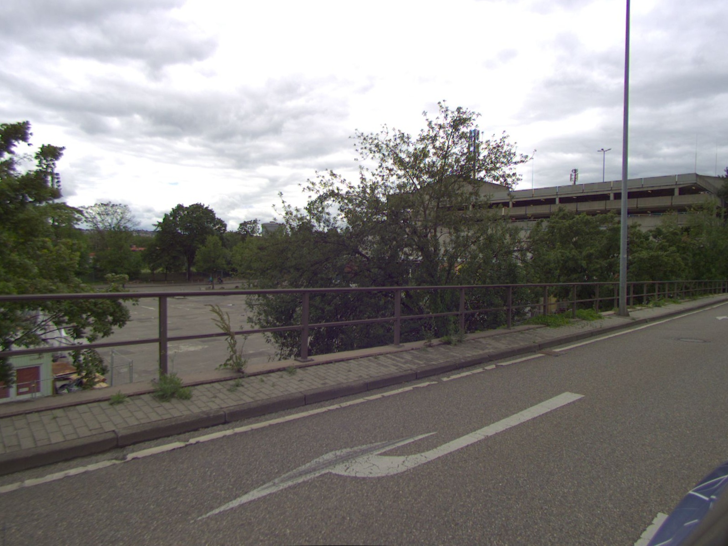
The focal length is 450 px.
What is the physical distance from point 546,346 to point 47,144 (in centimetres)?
903

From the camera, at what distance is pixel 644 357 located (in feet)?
27.5

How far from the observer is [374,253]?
952cm

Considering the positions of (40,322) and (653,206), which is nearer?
(40,322)

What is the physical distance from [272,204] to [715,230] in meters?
45.5

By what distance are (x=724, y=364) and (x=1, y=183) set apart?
35.0ft

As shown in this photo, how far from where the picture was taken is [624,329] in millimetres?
12468

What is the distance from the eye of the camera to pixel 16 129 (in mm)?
5336

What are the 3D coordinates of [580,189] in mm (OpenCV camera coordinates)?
(33976, -12769, 73074)

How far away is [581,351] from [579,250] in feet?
62.8

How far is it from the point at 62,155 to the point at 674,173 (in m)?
76.5

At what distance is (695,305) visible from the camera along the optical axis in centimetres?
2105

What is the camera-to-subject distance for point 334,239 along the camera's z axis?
10.5 m

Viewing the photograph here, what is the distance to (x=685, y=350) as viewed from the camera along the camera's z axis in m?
9.20

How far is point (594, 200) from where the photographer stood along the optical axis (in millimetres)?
69397

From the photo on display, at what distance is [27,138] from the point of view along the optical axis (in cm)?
547

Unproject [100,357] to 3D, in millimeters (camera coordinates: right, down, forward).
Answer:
(-16670, 5147, 27778)

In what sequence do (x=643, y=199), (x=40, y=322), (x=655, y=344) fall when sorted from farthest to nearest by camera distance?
(x=643, y=199), (x=655, y=344), (x=40, y=322)

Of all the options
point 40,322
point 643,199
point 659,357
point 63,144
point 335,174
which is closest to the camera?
point 63,144

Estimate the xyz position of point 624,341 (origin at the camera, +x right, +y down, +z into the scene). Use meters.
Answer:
(5.88, 1.48, 10.55)

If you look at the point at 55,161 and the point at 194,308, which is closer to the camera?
the point at 55,161

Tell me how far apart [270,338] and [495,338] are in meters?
4.74
